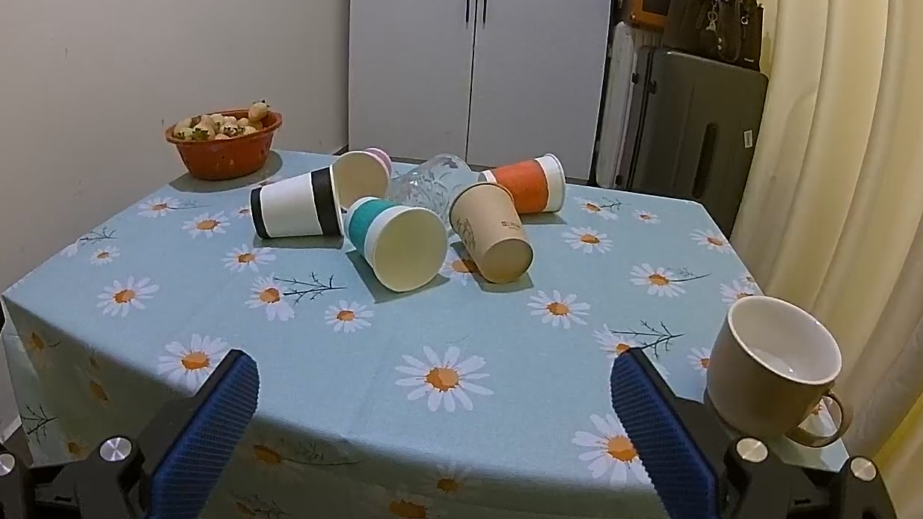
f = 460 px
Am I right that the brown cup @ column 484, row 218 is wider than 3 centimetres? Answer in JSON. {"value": true}
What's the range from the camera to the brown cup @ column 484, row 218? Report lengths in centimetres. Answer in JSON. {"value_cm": 42.1}
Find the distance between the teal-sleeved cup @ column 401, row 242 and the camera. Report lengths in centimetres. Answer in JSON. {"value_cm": 38.5}
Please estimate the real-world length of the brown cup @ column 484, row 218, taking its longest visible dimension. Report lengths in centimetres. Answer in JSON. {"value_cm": 10.1}
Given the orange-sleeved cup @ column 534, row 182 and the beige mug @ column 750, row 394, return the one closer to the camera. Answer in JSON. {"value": "beige mug"}
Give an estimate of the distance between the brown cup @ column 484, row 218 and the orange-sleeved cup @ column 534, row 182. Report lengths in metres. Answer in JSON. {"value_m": 0.131}
